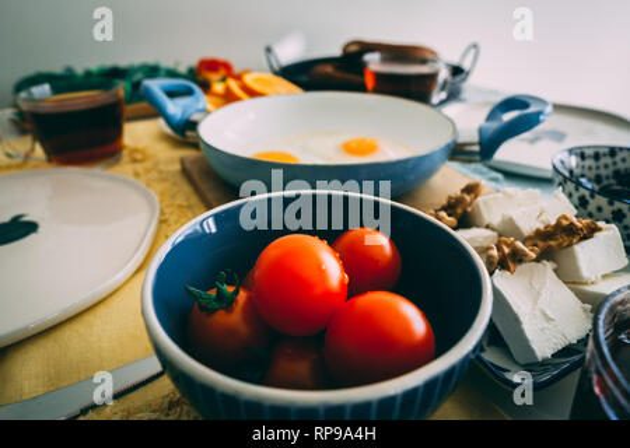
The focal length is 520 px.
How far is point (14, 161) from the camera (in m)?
0.471
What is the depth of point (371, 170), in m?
0.330
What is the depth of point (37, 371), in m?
0.257
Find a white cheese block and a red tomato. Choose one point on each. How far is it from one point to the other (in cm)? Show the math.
White cheese block: pixel (536, 312), depth ≈ 26.0 cm
Red tomato: pixel (377, 339), depth ≈ 21.1 cm
Offset in the image plane ≈ 8.6 cm
Depth offset = 26.0 - 21.1 = 4.9 cm
Straight-line distance = √(offset in the image plane² + depth offset²) = √(8.6² + 4.9²) = 9.9 cm
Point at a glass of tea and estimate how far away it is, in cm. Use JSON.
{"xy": [74, 121], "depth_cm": 44.0}
